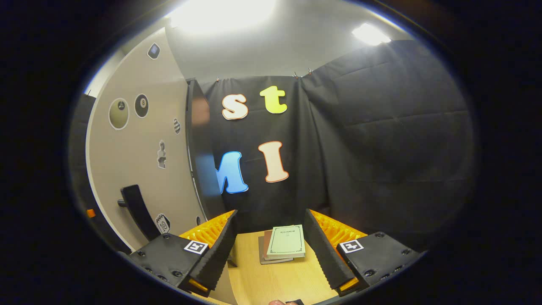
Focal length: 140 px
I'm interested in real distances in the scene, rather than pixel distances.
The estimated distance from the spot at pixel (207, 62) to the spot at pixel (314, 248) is 144.3 cm.
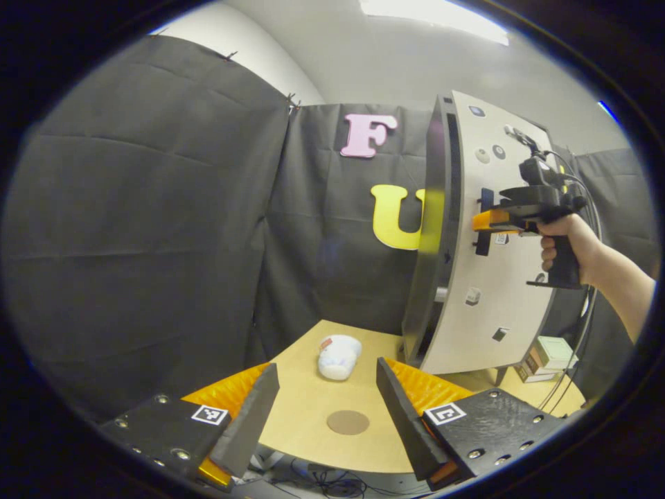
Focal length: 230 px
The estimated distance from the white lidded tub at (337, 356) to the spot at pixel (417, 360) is 22.5 cm.
